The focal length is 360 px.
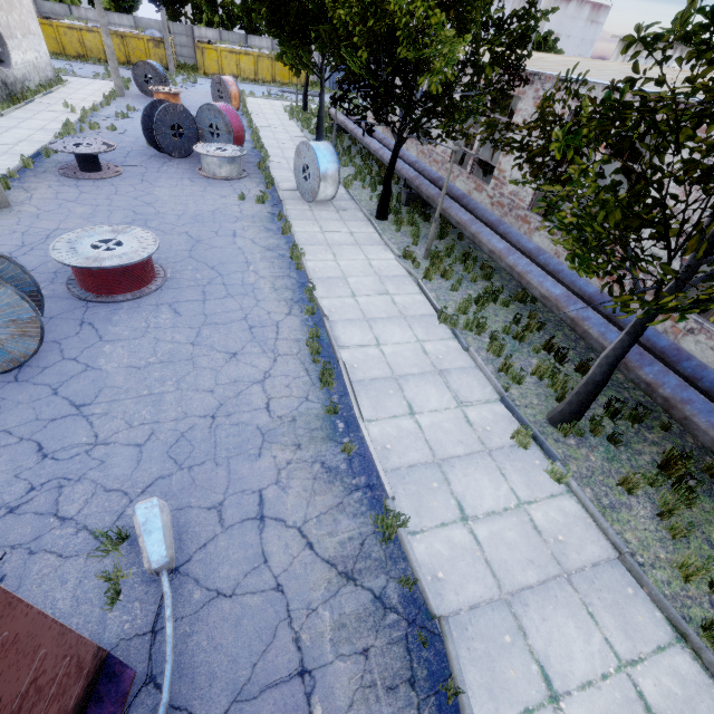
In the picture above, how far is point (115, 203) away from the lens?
11711 millimetres

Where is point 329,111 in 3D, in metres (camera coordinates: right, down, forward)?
(-1.88, -16.96, 24.61)

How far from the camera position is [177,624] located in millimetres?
3941

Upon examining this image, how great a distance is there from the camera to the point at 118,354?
22.3 feet

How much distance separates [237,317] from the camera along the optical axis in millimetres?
8109

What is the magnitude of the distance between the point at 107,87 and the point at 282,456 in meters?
34.1

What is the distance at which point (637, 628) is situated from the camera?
4.50m

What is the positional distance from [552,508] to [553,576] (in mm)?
1045

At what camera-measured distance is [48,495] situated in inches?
187

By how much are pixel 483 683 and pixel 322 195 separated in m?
13.9

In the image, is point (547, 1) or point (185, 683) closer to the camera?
point (185, 683)

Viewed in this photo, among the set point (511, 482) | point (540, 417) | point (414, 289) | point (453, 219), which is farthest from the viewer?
point (453, 219)

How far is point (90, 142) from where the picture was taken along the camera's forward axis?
13328 millimetres

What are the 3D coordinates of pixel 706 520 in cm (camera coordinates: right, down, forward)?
(568, 265, 579)

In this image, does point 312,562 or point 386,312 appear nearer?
point 312,562

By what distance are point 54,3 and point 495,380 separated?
57.3 meters

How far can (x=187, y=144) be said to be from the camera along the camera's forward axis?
16031 mm

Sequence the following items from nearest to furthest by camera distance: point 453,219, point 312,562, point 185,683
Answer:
point 185,683, point 312,562, point 453,219

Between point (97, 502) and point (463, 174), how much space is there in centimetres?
1785

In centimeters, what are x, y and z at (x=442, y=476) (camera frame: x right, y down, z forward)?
(137, 193, 575)

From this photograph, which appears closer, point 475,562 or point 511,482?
point 475,562

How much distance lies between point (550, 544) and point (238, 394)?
5.50 m

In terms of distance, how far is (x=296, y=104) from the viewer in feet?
96.3
